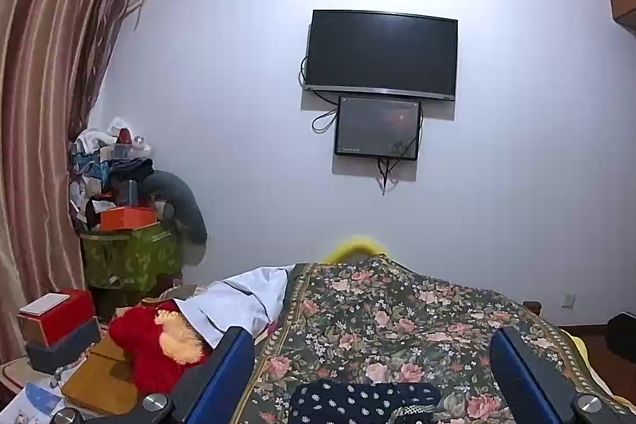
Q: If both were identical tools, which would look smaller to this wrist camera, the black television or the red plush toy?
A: the black television
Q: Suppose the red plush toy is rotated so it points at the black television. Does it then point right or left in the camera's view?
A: right
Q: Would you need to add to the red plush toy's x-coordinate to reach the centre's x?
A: yes
